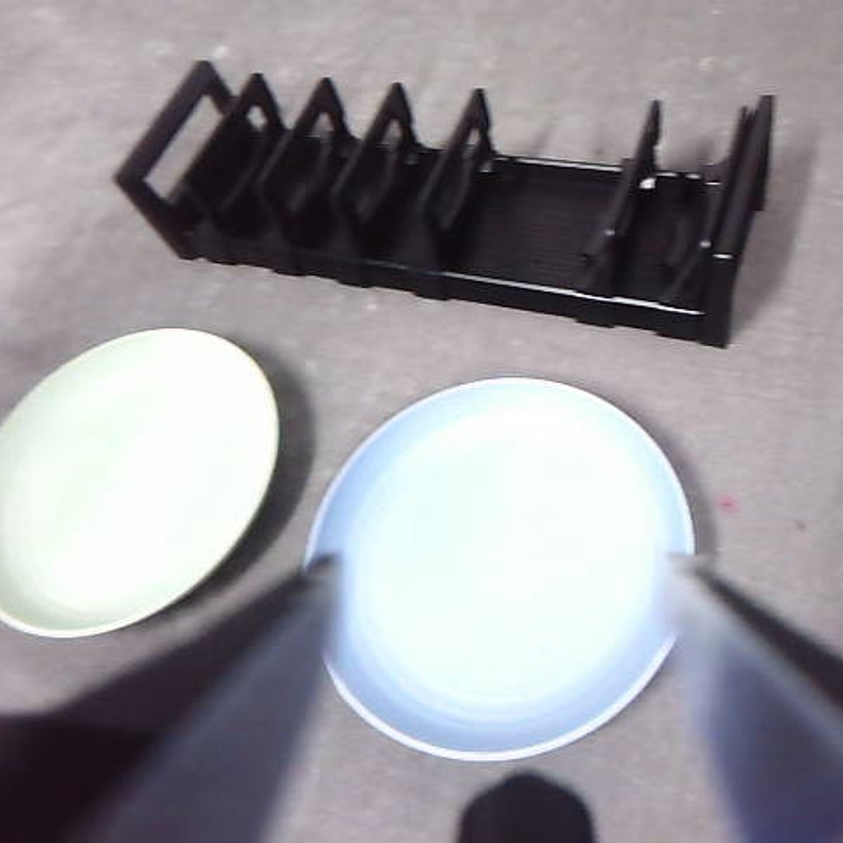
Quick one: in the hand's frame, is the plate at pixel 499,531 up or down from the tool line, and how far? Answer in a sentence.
For the arm to point straight at the plate at pixel 499,531, its up/down shift in the end effector's frame is 13.9 centimeters down.
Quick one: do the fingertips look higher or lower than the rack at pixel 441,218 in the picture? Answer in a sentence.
In the picture, the fingertips appear lower than the rack at pixel 441,218.
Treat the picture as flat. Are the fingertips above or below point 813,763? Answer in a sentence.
In the picture, the fingertips are above point 813,763.
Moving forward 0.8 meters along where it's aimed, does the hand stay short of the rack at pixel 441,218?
nope
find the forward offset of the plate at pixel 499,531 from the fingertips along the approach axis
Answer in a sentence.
In the gripper's forward direction, the gap from the tips to the plate at pixel 499,531 measures 26.1 centimeters.
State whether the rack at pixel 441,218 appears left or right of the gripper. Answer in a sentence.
Horizontally, the rack at pixel 441,218 is offset from the gripper to the left.
